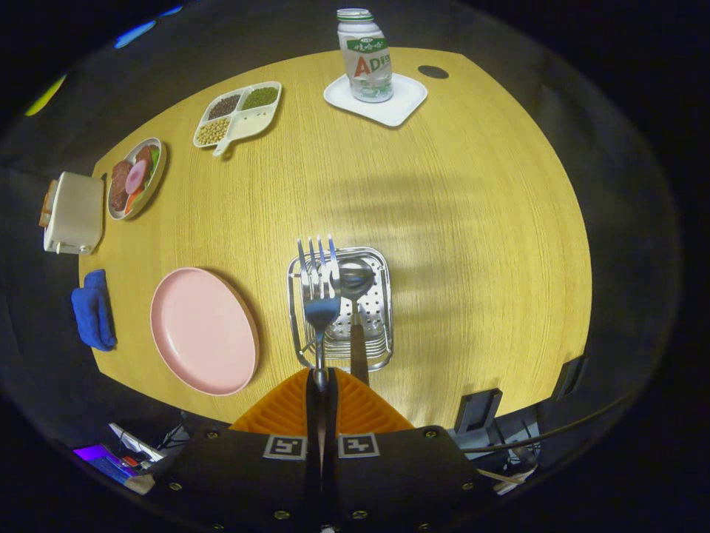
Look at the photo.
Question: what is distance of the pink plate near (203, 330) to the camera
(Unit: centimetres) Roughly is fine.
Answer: 28 centimeters

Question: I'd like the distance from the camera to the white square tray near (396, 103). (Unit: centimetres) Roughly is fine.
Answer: 27 centimeters

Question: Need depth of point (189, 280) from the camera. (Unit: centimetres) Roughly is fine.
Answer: 28 centimeters

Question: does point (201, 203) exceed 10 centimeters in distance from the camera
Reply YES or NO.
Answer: YES

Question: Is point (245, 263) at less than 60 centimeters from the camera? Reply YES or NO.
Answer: YES

